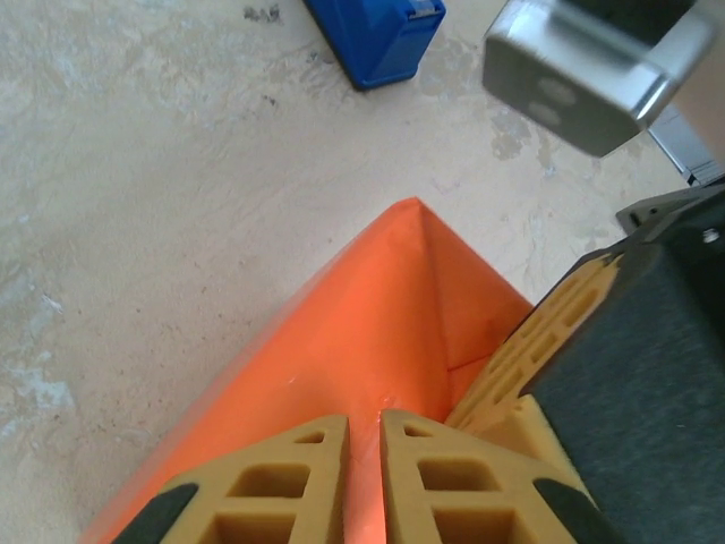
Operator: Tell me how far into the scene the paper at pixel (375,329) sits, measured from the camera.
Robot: It's about 11.4 cm away.
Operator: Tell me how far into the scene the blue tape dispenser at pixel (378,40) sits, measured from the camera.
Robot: It's about 30.3 cm away.
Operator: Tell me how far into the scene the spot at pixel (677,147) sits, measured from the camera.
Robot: It's about 50.7 cm away.
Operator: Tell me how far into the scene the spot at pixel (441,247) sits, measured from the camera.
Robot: It's about 13.3 cm away.
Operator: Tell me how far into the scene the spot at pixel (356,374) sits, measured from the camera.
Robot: It's about 10.8 cm away.
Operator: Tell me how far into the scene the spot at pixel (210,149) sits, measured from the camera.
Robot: It's about 27.6 cm away.
